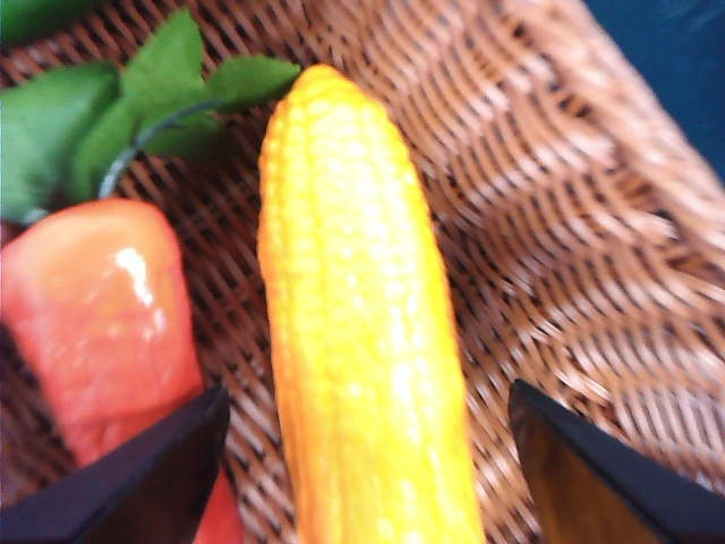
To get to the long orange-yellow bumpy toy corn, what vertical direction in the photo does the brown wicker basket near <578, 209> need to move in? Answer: Down
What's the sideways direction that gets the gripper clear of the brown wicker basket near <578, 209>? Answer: Left
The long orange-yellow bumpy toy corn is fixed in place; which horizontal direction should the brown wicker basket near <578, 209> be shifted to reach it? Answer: Left
